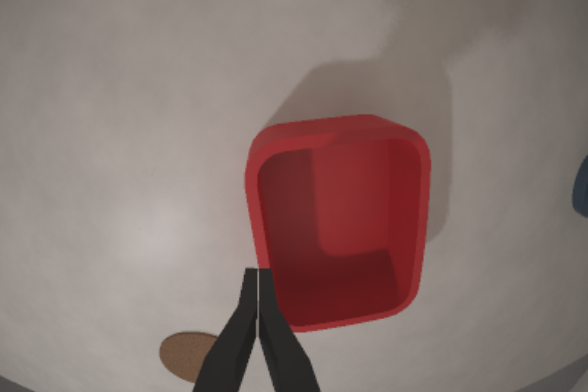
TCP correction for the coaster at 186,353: 8.7 centimetres left, 18.6 centimetres down
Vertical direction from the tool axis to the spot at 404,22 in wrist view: up
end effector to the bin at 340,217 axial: 10.1 centimetres
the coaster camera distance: 30.8 centimetres
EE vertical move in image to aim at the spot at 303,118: up
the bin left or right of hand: right
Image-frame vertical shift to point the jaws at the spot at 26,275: down
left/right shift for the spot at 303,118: 3.4 centimetres right
